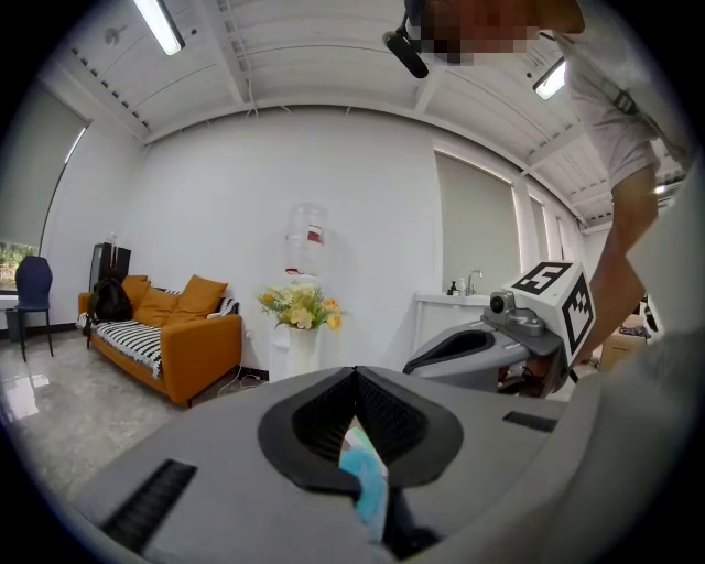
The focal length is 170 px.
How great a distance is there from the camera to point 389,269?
1.335 metres

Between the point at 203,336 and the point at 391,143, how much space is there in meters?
2.276

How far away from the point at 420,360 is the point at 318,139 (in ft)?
6.506

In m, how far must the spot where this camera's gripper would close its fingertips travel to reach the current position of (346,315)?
1.193

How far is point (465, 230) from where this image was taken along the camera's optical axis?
1.558 meters

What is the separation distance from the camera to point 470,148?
155.9 centimetres

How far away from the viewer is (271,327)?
3.055 feet

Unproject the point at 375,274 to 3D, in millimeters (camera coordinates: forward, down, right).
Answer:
(1321, -62, 176)

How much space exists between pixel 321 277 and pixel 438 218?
3.953ft

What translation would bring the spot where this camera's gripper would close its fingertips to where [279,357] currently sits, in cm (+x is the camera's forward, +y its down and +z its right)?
(79.8, 39.9, -45.2)

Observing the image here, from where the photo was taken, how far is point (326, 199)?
52.00 inches

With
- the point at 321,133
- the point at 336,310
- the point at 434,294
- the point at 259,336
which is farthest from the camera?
the point at 321,133

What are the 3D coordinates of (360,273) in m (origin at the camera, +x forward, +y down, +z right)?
(1.310, -0.070, 0.061)

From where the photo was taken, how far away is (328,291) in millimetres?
1281

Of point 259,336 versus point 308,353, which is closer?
point 308,353

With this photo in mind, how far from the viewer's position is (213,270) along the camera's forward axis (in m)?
1.197

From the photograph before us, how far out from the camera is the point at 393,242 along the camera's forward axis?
53.19 inches

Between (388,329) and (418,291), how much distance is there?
40.8 centimetres

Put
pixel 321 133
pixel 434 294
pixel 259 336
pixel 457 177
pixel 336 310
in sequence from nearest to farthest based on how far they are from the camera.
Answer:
pixel 336 310 < pixel 434 294 < pixel 259 336 < pixel 321 133 < pixel 457 177

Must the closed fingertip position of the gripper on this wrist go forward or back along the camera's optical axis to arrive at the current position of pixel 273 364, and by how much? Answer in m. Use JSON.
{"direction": "forward", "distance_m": 0.791}

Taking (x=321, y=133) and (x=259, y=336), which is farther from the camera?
(x=321, y=133)

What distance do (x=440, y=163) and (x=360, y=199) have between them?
1226 millimetres

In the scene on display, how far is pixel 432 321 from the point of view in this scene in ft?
3.696

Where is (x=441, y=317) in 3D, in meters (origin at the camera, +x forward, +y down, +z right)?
(1.021, 0.235, 0.586)

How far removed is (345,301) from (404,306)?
0.491 metres

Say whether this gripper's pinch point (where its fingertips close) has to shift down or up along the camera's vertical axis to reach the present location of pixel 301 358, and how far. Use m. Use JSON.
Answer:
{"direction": "down", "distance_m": 0.133}

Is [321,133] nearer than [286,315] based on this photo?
No
